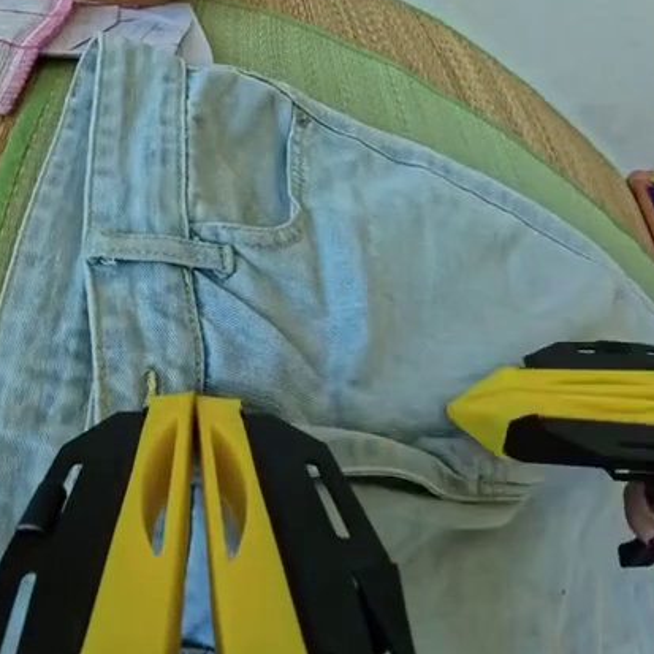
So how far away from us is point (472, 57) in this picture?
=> 624 mm
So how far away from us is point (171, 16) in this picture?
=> 294 mm
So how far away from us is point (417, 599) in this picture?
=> 188 mm
